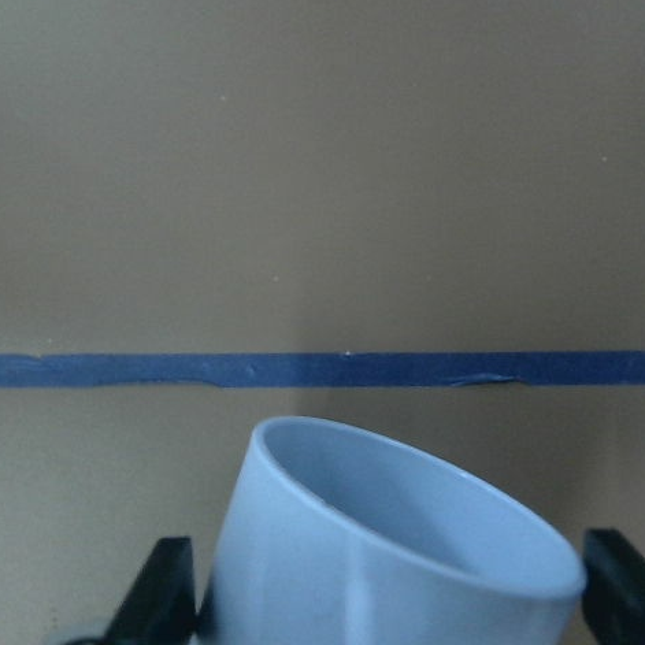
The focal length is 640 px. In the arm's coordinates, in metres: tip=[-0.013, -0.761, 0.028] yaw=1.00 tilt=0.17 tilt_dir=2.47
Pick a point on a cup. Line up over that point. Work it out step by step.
Cup: pixel (375, 536)
Where the gripper would land: (384, 547)
Error right in the picture ≈ -0.004 m
Error up in the picture ≈ 0.014 m
Picture right, in the arm's axes = (cos(yaw), sin(yaw)) = (cos(1.00), sin(1.00)) = (0.540, 0.841)
Picture up, in the arm's axes = (-sin(yaw), cos(yaw)) = (-0.841, 0.540)
Move = error right × picture right + error up × picture up = -0.004 × (0.540, 0.841) + 0.014 × (-0.841, 0.540) = (-0.014, 0.004) m
New position = tip + move = (-0.013, -0.761) + (-0.014, 0.004) = (-0.027, -0.757) m
Length of the move = √((-0.014)² + 0.004²) = 0.015 m
Lined up before the move (within 0.02 m)? 0.015 < 0.02, so yes
